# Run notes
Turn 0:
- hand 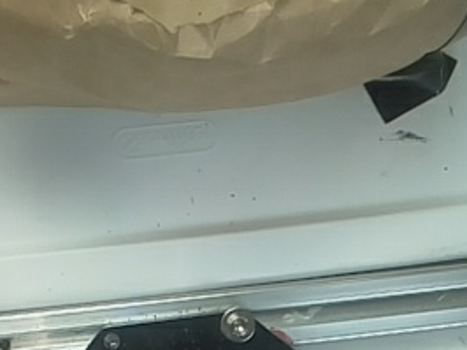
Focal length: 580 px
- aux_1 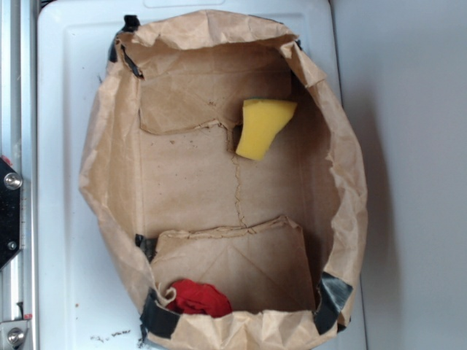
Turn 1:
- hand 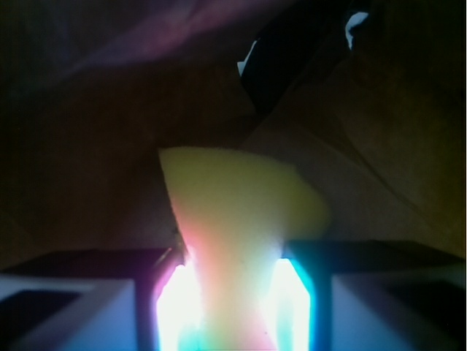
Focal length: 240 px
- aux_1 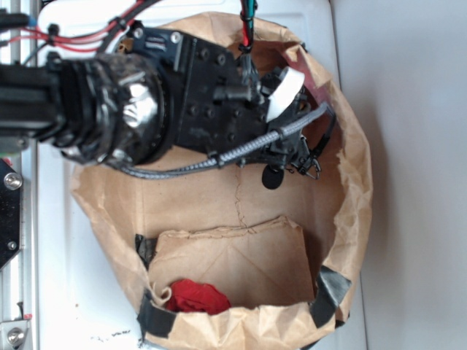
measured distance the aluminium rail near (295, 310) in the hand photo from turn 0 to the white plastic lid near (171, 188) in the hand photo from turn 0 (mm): 80
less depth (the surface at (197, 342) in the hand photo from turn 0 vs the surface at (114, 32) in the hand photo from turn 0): surface at (114, 32) in the hand photo from turn 0
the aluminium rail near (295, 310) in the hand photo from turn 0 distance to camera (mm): 271
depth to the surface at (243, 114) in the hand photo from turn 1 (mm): 87
